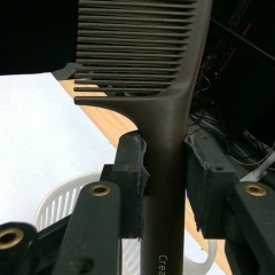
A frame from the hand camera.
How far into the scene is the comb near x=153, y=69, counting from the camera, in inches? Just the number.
3.6
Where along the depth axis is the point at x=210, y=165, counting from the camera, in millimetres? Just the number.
74
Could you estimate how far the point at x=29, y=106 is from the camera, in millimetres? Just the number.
390
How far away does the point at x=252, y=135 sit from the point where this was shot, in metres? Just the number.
1.726
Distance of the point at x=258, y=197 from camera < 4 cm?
no
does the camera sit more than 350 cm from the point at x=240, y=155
no
